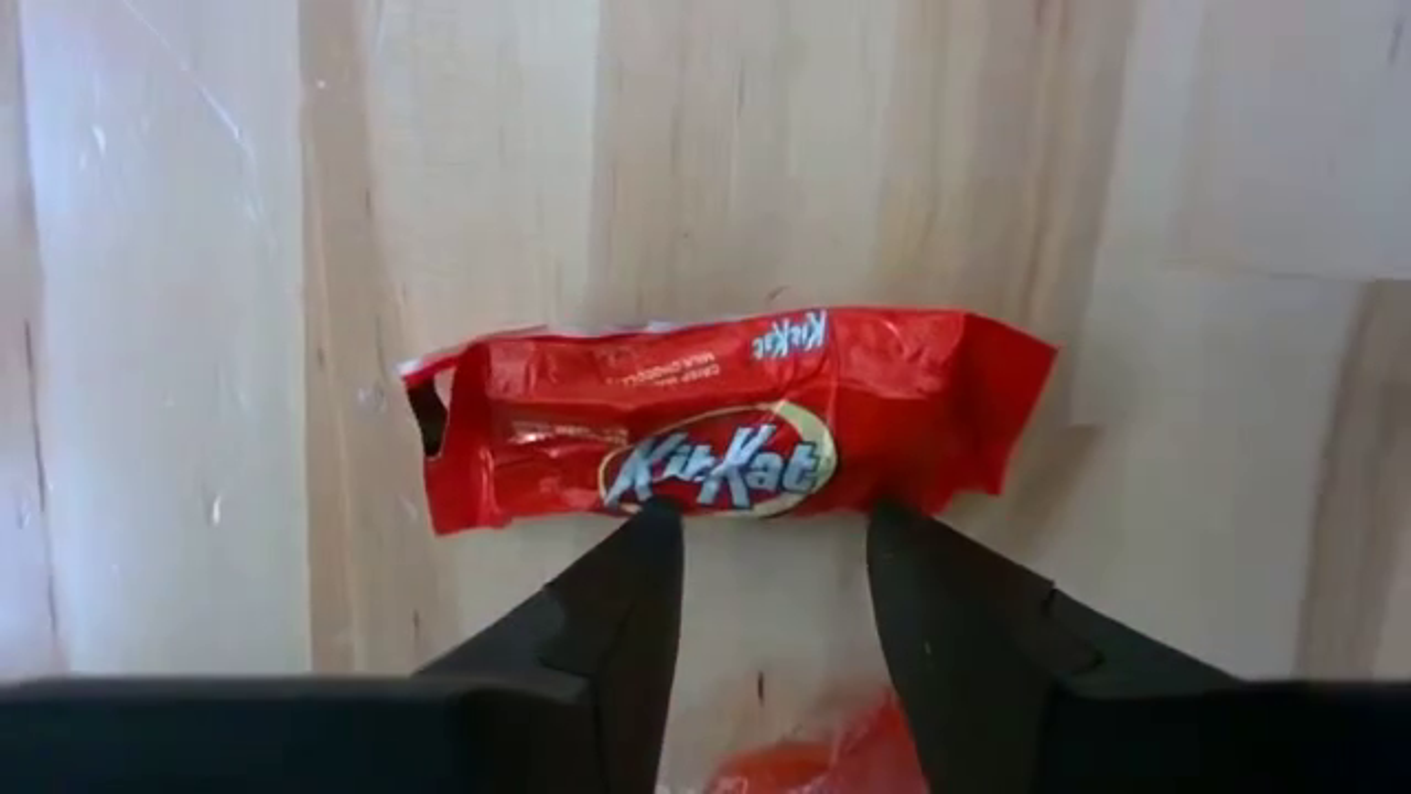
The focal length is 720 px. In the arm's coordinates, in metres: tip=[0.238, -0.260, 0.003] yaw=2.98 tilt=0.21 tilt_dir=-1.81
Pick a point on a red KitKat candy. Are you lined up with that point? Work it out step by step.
Red KitKat candy: at (728, 420)
Spot straight below the gripper: (773, 514)
Error right in the picture ~ -0.008 m
Error up in the picture ~ 0.018 m
Picture right, in the arm's axes = (cos(yaw), sin(yaw)) = (cos(2.98), sin(2.98)) = (-0.987, 0.161)
Picture up, in the arm's axes = (-sin(yaw), cos(yaw)) = (-0.161, -0.987)
Move = error right * picture right + error up * picture up = -0.008 * (-0.987, 0.161) + 0.018 * (-0.161, -0.987) = (0.005, -0.019) m
Target = tip + move = (0.238, -0.260) + (0.005, -0.019) = (0.243, -0.279) m
Length of the move = sqrt(0.005**2 + (-0.019)**2) = 0.01965 m
Lined up (within 0.02 m)? 0.01965 < 0.02, so yes
